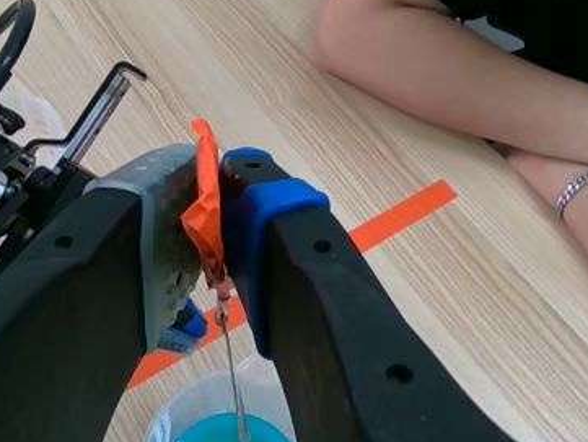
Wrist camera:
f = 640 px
camera to point (308, 113) distance pls
55.3 centimetres
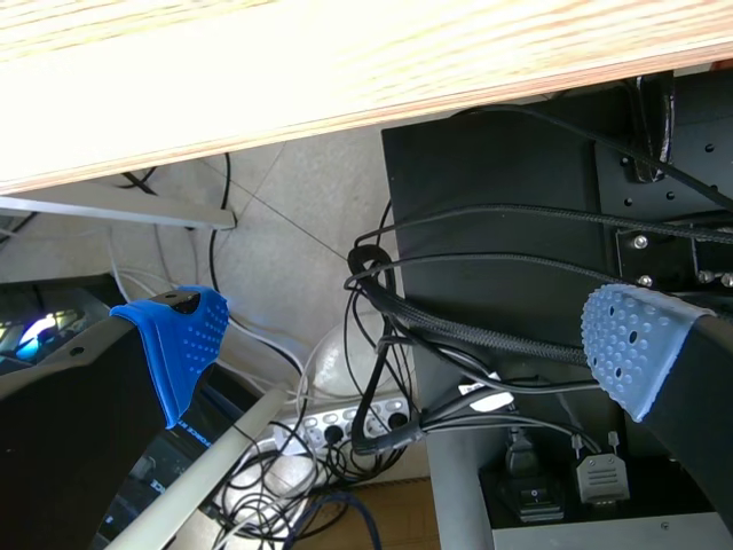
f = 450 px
camera to point (126, 152) distance pls
14.4 centimetres
